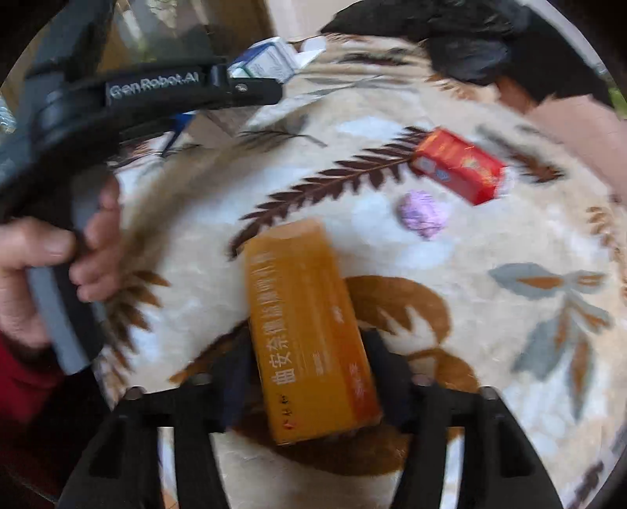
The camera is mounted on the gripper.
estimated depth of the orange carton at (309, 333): 4 inches.
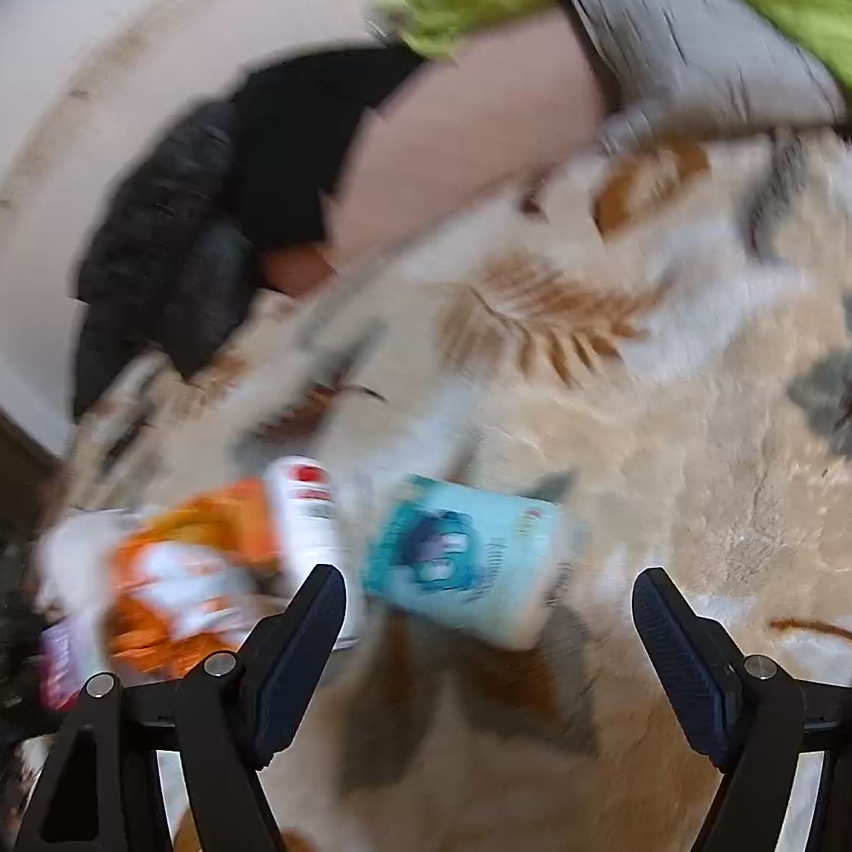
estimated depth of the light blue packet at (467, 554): 6 inches.
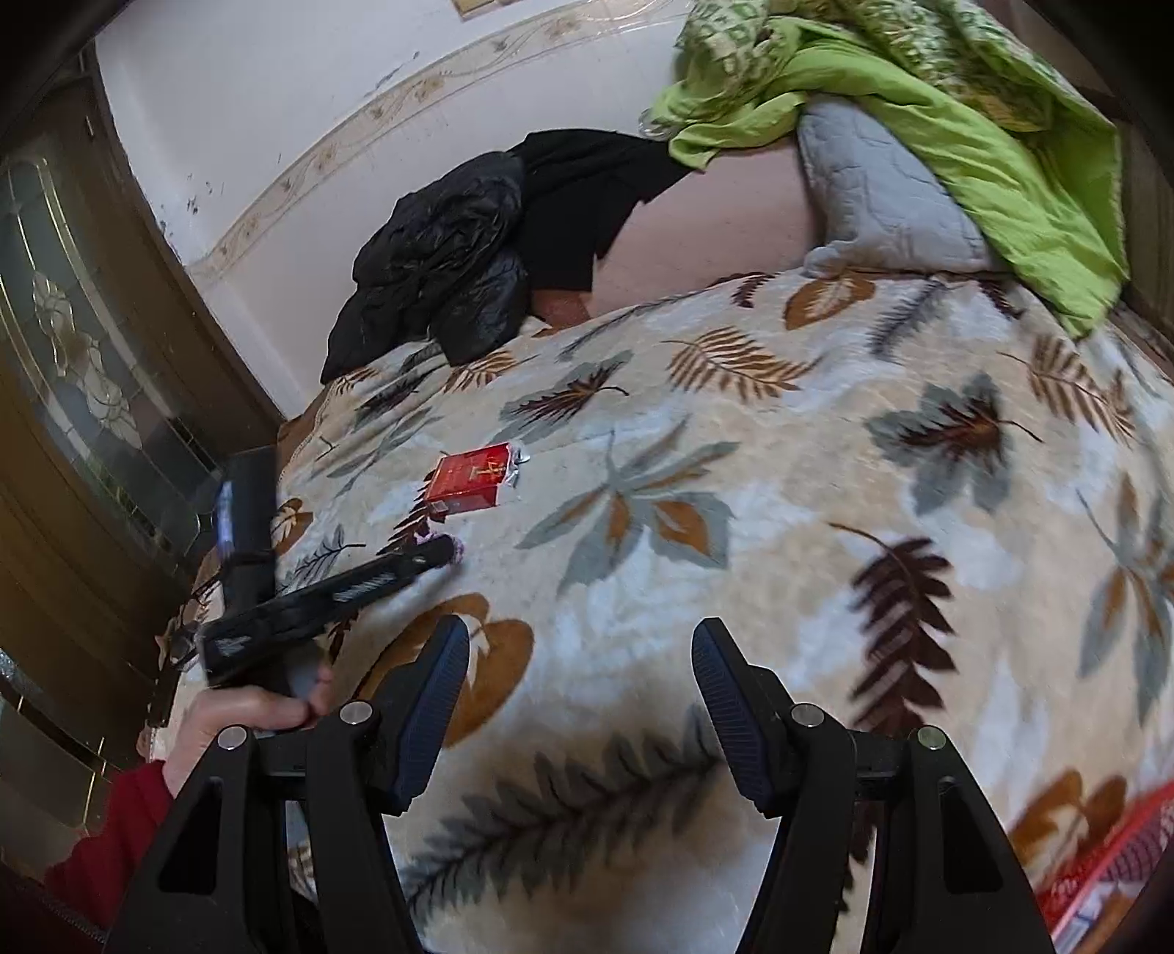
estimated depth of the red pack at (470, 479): 15 inches.
